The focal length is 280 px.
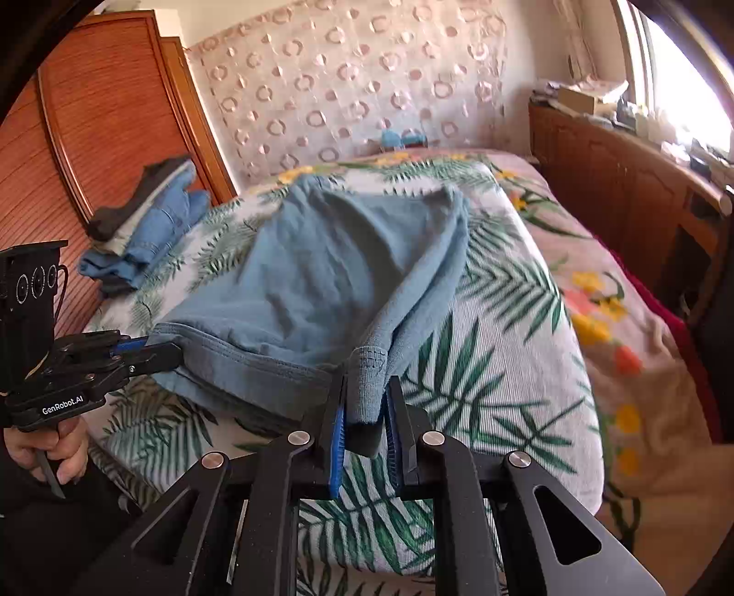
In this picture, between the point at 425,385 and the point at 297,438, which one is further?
the point at 425,385

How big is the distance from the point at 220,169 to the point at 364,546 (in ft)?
8.52

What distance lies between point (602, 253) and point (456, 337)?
664mm

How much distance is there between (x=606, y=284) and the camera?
45.1 centimetres

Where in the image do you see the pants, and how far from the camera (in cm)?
[312, 266], 21.8 cm

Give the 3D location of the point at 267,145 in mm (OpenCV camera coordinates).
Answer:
(-757, -1400, 1958)

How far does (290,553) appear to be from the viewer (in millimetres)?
45

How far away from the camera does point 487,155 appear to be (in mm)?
1042

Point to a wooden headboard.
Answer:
[105, 114]

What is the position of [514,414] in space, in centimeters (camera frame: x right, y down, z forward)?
(7.1, 4.4, 12.1)

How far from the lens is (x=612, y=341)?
35.4 centimetres

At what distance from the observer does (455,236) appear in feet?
0.68

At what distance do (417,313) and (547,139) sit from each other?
2070mm

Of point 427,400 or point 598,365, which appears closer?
point 427,400

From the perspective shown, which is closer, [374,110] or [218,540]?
[218,540]

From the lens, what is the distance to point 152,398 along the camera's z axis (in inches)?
7.80

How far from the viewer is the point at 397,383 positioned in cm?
11.7

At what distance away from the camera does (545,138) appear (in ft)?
4.56
